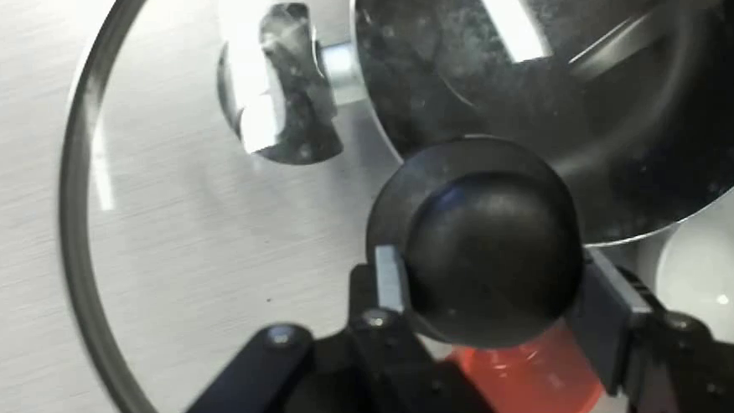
1. Of the spot at pixel x=545, y=316 and the spot at pixel x=205, y=98, which sits deeper in the scene?
Options: the spot at pixel x=545, y=316 | the spot at pixel x=205, y=98
the spot at pixel x=205, y=98
2. How far does the spot at pixel x=731, y=348 lie from the point of view of this shot?
Options: 12.6 cm | 99.6 cm | 25.1 cm | 50.0 cm
12.6 cm
3. Give the depth of the spot at pixel x=64, y=199 relative to the camera.
Options: 19.0 cm | 12.1 cm
19.0 cm
